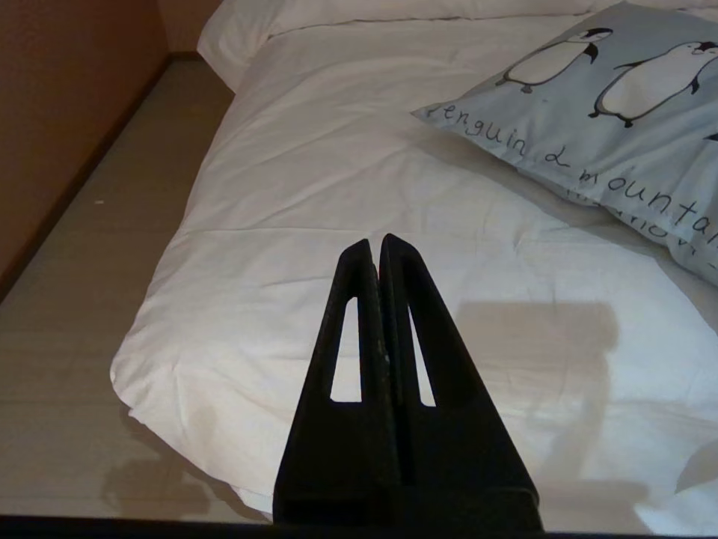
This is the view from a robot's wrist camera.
point (52, 330) distance to camera: 1.205 m.
pixel of the comforter: (452, 248)
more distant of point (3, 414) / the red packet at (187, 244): Not visible.
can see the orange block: No.
